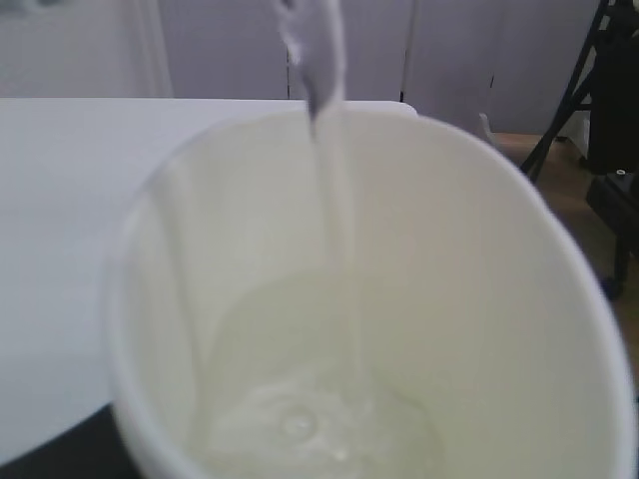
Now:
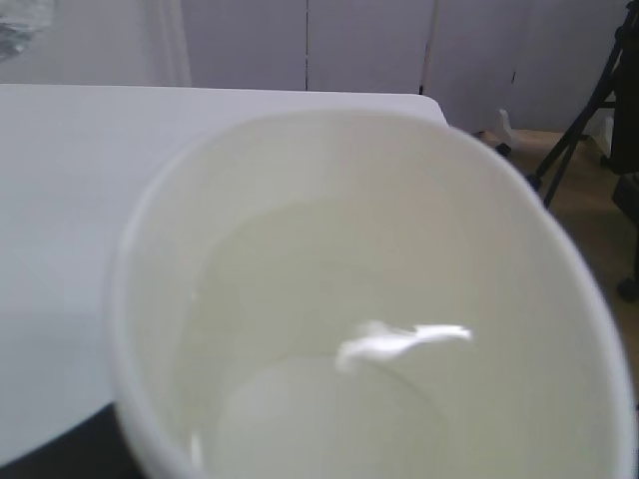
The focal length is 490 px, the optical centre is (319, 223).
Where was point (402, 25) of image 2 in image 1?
[381, 32]
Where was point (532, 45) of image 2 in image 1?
[509, 50]
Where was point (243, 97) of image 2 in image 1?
[222, 106]
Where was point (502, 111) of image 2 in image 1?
[482, 115]
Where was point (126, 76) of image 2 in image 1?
[105, 87]
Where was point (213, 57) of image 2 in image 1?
[193, 66]
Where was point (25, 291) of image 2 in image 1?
[2, 308]
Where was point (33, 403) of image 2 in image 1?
[11, 421]
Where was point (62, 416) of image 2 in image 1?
[41, 433]
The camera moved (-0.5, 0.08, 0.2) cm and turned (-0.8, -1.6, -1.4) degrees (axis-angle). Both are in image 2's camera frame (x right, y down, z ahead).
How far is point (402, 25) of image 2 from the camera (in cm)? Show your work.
Match in image 1: (381, 32)
Lens distortion: small
Corrected for the turn = (381, 32) rotated by (0.8, 1.6, 1.4) degrees = (400, 25)
Parallax in x = 400 − 402 = -2 px, too small to triangulate
Depth ≈ 147.1 cm
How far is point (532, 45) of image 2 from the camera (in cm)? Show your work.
Match in image 1: (509, 50)
Lens distortion: small
Corrected for the turn = (509, 50) rotated by (0.8, 1.6, 1.4) degrees = (530, 45)
Parallax in x = 530 − 532 = -2 px, too small to triangulate
Depth ≈ 158.6 cm
